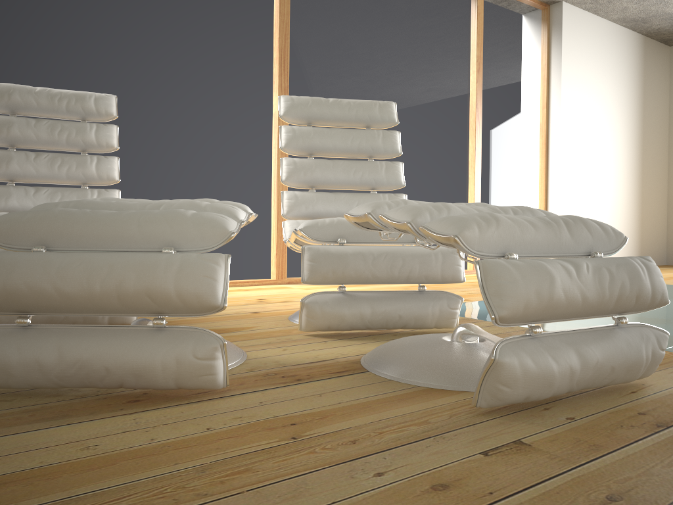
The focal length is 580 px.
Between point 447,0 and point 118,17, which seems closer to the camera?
point 118,17

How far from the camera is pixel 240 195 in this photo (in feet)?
11.7

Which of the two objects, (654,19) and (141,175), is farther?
(654,19)

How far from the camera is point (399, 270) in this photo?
192cm

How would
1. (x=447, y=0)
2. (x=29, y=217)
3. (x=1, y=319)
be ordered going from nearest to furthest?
(x=29, y=217), (x=1, y=319), (x=447, y=0)

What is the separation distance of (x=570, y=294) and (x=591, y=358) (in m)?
0.15

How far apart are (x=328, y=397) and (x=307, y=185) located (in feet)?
4.76

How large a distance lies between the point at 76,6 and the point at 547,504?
3.13 metres

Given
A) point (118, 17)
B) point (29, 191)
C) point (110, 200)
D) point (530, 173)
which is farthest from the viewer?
point (530, 173)

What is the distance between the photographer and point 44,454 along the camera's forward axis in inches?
35.7

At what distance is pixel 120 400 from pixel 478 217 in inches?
32.8

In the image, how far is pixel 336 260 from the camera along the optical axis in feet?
6.15

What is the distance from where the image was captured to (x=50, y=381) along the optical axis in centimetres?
118

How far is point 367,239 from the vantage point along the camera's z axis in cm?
200

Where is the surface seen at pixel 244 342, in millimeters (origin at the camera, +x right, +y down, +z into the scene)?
(-285, 334, 1814)

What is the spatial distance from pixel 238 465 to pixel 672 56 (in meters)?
7.25

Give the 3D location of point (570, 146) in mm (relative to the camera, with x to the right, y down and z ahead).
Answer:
(2160, -814, 5385)

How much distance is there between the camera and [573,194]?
5.43 m

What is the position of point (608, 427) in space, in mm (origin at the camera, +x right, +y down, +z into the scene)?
(496, 351, 1061)

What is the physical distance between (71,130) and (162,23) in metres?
1.04

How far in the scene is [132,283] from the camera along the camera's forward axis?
117 centimetres

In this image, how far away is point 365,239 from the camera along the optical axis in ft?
6.54

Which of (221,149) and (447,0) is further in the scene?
(447,0)
